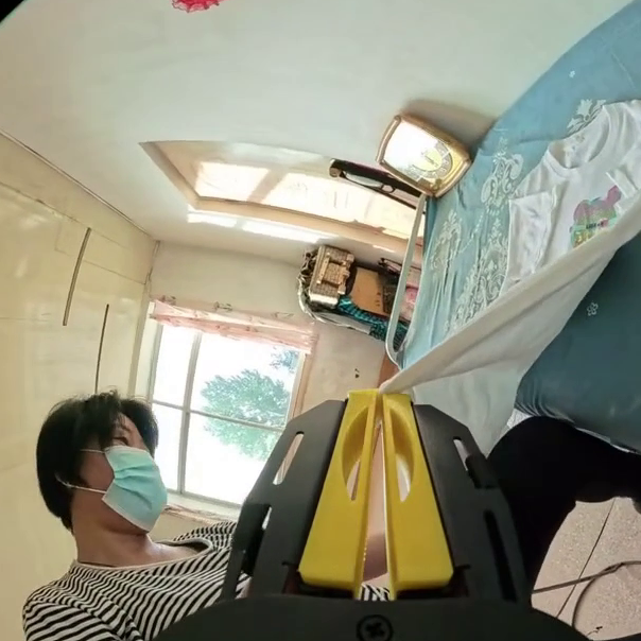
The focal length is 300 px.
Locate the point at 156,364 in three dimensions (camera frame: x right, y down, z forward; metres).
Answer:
(-2.436, 0.516, 4.126)

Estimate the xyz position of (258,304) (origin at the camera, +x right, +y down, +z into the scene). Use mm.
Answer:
(-793, -225, 3876)

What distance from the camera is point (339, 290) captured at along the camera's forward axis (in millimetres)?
3047

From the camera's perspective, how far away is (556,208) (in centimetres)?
55.5

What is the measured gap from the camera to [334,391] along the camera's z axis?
3.782 m

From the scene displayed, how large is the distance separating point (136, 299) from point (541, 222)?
175.10 inches

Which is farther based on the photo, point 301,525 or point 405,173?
point 405,173

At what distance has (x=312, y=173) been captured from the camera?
6.771ft

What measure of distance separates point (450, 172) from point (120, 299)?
3.843 m

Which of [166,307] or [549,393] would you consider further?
[166,307]

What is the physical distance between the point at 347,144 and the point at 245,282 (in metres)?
2.617

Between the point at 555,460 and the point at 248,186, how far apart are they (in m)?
2.701

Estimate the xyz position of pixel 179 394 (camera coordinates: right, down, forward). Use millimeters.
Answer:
(-2091, 961, 4108)

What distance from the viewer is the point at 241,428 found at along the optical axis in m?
4.038

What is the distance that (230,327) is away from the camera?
3.869 metres

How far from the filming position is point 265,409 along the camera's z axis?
4012 millimetres

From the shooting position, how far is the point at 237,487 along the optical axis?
3.991 metres

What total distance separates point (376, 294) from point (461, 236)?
80.91 inches

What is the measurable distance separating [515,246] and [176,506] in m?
4.966

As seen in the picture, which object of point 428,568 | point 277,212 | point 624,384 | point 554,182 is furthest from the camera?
point 277,212

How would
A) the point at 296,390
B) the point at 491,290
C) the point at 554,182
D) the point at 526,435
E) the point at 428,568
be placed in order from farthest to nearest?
the point at 296,390 > the point at 491,290 > the point at 554,182 > the point at 526,435 > the point at 428,568

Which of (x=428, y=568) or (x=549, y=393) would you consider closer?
(x=428, y=568)

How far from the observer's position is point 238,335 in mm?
3855
